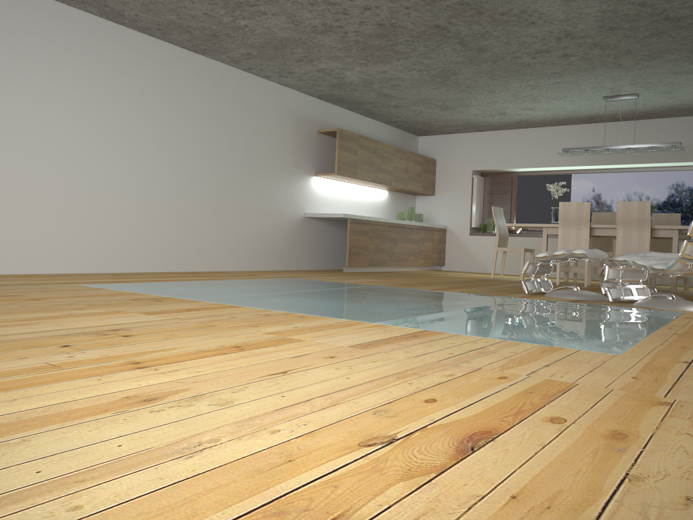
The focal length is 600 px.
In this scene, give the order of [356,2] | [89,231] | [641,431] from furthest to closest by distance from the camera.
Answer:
[89,231] > [356,2] > [641,431]

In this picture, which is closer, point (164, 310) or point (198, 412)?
point (198, 412)

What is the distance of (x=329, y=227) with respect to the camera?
8.91 meters

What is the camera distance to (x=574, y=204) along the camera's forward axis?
723 cm

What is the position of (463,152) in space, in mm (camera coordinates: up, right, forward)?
(1579, 2077, 10614)

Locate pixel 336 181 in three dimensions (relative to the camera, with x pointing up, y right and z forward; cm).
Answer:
(91, -16, 901)

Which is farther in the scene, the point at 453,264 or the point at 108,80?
the point at 453,264

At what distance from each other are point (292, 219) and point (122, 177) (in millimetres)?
2685

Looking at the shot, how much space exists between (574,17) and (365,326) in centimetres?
390

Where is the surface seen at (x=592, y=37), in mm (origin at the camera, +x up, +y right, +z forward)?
(1943, 2340, 5705)

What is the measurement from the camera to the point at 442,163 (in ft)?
35.6

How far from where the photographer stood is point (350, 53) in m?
6.50

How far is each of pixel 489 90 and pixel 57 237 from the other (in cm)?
537

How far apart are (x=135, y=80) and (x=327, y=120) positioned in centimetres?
327

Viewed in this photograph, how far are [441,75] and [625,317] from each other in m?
4.28

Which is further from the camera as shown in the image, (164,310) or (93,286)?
(93,286)

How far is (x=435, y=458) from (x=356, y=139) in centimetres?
789

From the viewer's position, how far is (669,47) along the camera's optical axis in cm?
589

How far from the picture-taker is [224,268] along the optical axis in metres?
7.18

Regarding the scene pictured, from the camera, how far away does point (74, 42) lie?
553 cm

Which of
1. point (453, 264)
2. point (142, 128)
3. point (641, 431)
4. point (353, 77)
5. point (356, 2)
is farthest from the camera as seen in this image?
point (453, 264)

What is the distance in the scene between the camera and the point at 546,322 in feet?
10.7

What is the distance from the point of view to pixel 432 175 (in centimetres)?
1079
